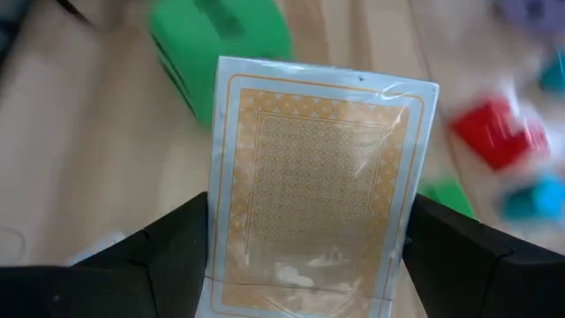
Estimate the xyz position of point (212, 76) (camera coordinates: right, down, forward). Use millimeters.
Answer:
(-41, -48, 173)

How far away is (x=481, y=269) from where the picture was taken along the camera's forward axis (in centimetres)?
6.2

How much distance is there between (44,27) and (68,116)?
10.9cm

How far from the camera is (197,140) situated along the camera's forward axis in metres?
0.236

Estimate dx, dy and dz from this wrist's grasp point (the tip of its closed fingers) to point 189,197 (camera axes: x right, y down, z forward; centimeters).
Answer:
(-7.9, 1.2, 10.6)

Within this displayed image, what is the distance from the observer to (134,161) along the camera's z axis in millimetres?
223

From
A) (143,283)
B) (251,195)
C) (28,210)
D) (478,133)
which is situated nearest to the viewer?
(143,283)

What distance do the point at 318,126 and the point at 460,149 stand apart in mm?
229

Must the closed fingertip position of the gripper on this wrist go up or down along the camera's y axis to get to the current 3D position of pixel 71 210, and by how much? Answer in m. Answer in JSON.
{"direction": "down", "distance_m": 0.021}

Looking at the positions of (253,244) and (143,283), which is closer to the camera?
(143,283)

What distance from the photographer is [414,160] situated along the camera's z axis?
0.084m

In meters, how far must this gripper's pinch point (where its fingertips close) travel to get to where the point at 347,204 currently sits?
0.026

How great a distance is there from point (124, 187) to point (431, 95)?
212 mm

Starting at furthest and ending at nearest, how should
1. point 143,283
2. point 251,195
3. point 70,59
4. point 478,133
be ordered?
point 70,59, point 478,133, point 251,195, point 143,283

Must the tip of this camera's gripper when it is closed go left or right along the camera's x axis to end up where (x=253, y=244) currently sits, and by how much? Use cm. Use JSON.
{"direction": "left", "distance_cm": 1.9}

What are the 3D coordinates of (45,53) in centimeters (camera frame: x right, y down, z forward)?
(-21.4, -9.3, 25.9)

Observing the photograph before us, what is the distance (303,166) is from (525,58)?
1.191 ft

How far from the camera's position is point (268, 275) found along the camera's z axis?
0.090 meters

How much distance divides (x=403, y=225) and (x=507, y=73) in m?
0.309

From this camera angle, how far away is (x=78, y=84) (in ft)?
0.813

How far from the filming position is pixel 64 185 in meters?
0.211

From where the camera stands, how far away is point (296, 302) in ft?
0.303

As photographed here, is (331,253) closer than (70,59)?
Yes

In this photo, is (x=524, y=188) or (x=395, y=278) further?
(x=524, y=188)

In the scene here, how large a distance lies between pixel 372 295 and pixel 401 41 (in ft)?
0.949

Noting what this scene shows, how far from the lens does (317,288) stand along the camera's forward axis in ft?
0.299

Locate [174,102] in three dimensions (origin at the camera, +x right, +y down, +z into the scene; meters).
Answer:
(-0.092, -0.046, 0.249)
